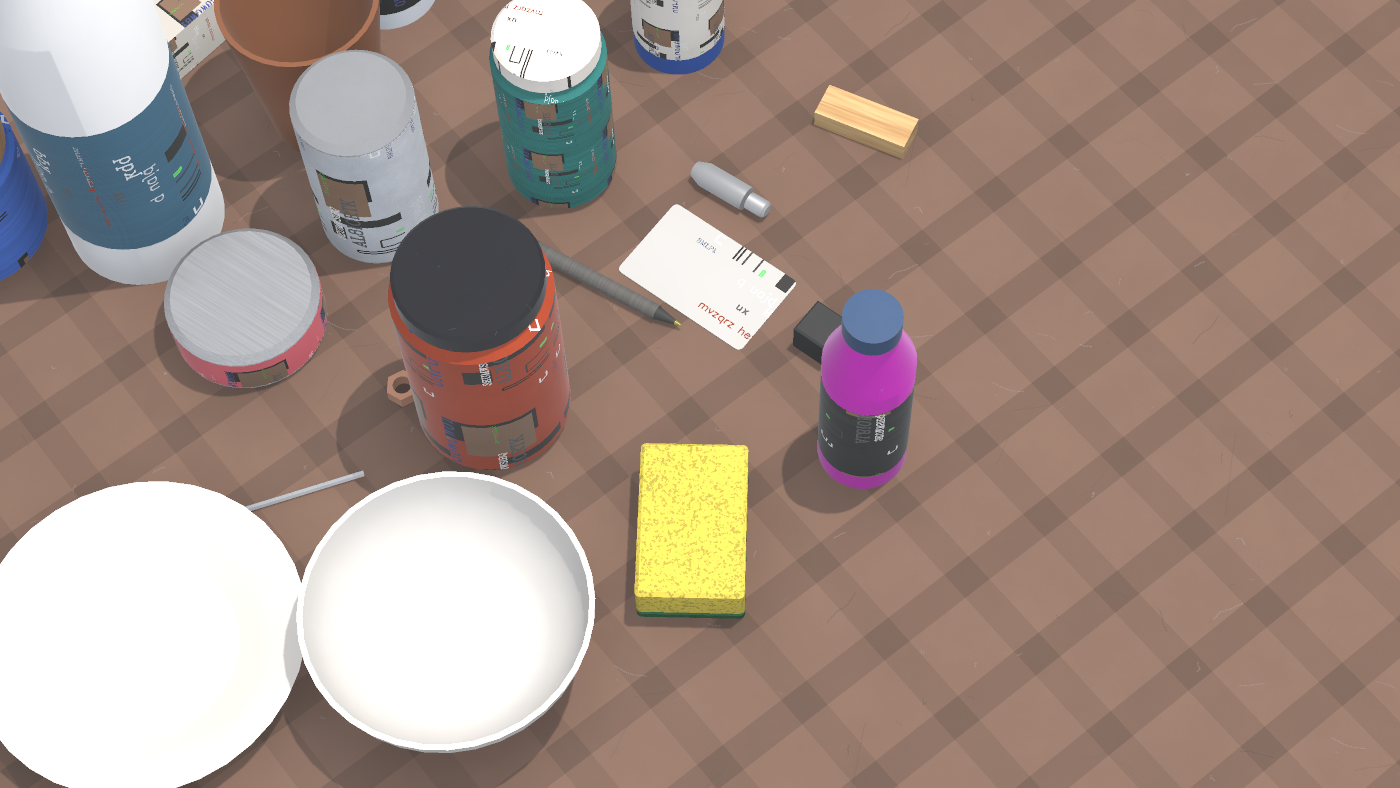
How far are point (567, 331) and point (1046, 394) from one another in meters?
0.265

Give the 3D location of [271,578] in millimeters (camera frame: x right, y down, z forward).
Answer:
(-223, 96, 1356)

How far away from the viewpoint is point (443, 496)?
135.0 cm

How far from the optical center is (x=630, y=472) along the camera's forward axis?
1.396 meters

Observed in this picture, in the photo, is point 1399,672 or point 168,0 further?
point 168,0

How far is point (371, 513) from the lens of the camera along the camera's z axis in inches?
52.76

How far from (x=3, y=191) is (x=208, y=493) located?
0.199 meters

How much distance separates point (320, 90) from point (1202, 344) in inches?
19.52

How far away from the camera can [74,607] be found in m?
1.364

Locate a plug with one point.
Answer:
(729, 188)

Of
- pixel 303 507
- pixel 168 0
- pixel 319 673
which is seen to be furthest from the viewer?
pixel 168 0

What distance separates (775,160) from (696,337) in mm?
122

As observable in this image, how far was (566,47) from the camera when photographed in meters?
1.358

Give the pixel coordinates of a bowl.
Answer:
[446,611]

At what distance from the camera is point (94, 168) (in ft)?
4.403

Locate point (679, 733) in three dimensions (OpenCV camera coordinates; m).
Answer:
(-0.010, 0.174, 1.330)

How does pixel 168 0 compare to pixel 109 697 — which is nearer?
pixel 109 697

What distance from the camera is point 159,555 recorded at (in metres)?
1.375

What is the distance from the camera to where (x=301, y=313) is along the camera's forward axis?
1404 millimetres
